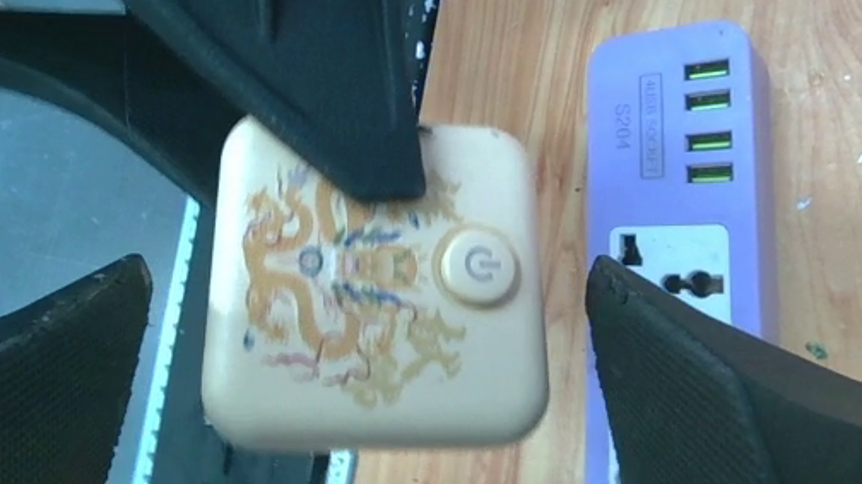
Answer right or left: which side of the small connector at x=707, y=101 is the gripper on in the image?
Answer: left
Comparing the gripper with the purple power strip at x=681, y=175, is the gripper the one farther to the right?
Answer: no
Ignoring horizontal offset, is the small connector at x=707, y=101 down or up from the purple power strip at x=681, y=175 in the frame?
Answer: up
